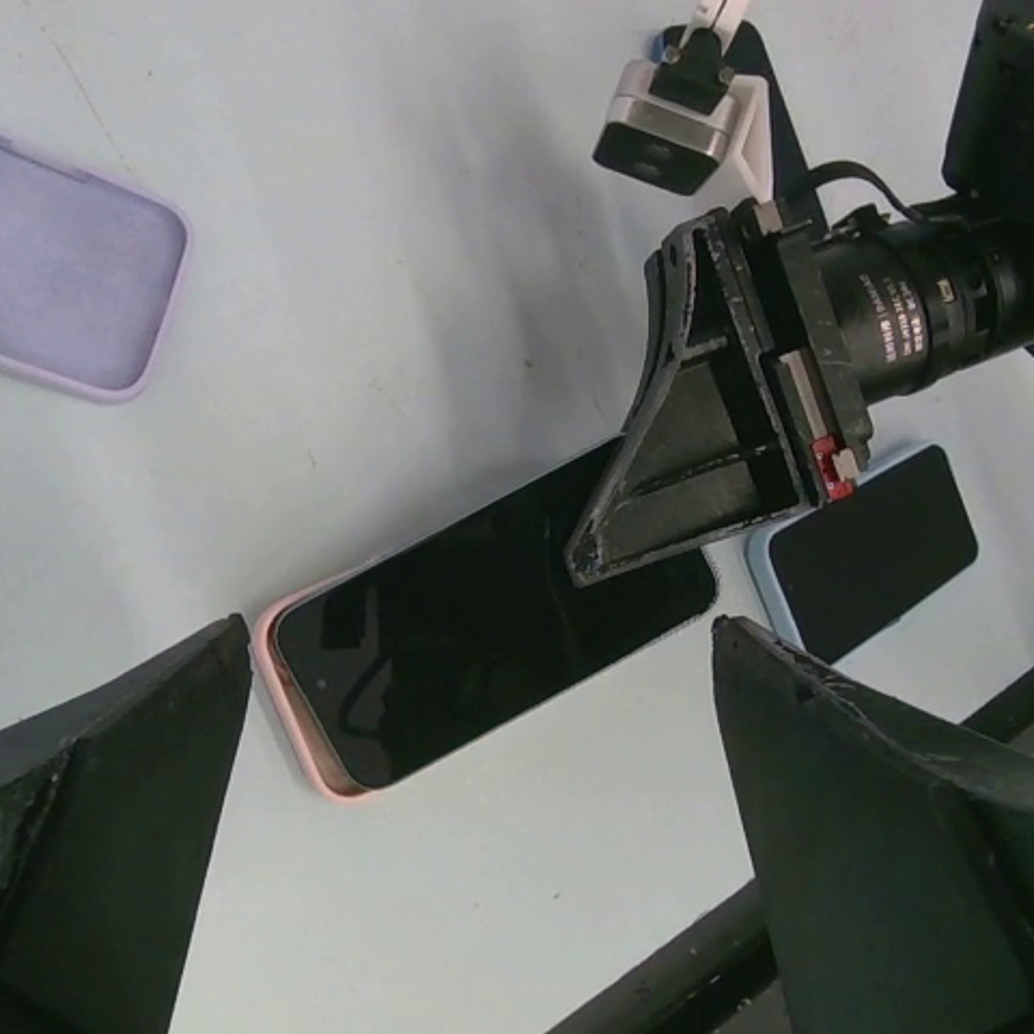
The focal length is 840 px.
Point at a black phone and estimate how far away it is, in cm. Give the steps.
Pixel: (390, 666)
Endpoints: (440, 533), (528, 709)
Apparent size = sqrt((528 - 440)**2 + (709 - 533)**2) = 197 px
Real size ~ 7.6 cm
Distance = focal length * real size / apparent size = 840 * 7.6 / 197 = 32.4 cm
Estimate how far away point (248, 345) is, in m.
0.307
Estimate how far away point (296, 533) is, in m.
0.304
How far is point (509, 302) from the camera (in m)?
0.358
